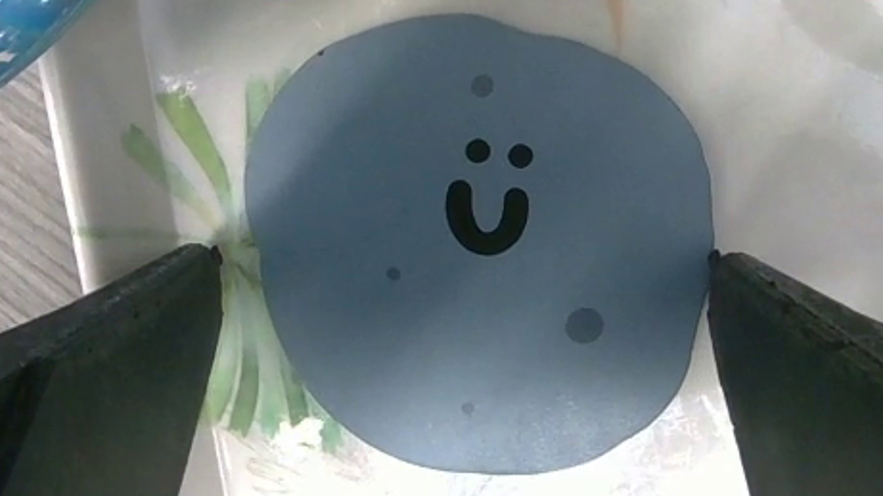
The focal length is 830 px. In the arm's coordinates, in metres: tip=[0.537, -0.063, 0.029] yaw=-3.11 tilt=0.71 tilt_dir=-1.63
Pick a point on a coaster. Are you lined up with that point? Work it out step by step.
Coaster: at (479, 203)
Spot straight below the gripper: (462, 272)
Gap right in the picture ≈ 0.003 m
Gap up in the picture ≈ 0.013 m
Picture right, in the arm's axes = (cos(yaw), sin(yaw)) = (cos(-3.11), sin(-3.11)) = (-1.000, -0.032)
Picture up, in the arm's axes = (-sin(yaw), cos(yaw)) = (0.032, -1.000)
Move = gap right * picture right + gap up * picture up = 0.003 * (-1.000, -0.032) + 0.013 * (0.032, -1.000) = (-0.003, -0.013) m
Target = tip + move = (0.537, -0.063) + (-0.003, -0.013) = (0.534, -0.076) m
Distance to move = sqrt((-0.003)^2 + (-0.013)^2) = 0.013 m
Lined up (within 0.02 m)? 0.013 < 0.02, so yes
